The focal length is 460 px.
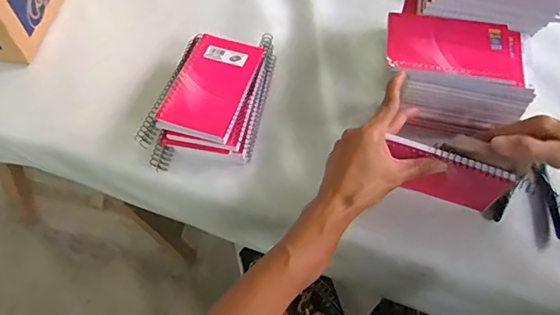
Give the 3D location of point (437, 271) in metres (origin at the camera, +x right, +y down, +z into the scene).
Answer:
(0.161, 0.117, 0.475)

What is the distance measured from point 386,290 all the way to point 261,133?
9.59 inches

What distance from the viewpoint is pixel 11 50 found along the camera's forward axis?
564 millimetres

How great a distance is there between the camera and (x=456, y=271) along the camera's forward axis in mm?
473

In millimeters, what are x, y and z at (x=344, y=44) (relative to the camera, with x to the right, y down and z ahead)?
(84, -146, 598)

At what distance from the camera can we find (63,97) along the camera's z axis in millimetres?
585

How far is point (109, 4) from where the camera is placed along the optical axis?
659mm

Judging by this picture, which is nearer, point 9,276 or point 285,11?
point 285,11

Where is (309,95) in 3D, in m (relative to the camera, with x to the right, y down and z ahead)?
(0.037, -0.078, 0.580)

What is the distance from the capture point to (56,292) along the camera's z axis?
130.4 cm

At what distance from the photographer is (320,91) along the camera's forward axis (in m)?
0.58

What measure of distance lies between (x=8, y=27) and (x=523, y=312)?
65.3 centimetres

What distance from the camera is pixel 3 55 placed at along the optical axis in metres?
0.57

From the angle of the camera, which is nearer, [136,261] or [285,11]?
[285,11]

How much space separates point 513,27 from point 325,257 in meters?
0.34

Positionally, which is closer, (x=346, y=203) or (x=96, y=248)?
(x=346, y=203)

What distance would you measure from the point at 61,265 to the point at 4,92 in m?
0.91

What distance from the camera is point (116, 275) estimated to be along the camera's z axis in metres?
1.36

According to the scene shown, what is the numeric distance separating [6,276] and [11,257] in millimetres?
55

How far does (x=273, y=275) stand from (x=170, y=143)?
0.20 m

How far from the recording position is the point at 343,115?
566 mm

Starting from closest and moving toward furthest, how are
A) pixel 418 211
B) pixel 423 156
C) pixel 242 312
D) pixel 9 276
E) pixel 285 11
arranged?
pixel 242 312 < pixel 423 156 < pixel 418 211 < pixel 285 11 < pixel 9 276

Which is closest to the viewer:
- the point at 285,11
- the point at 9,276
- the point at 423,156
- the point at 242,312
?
the point at 242,312
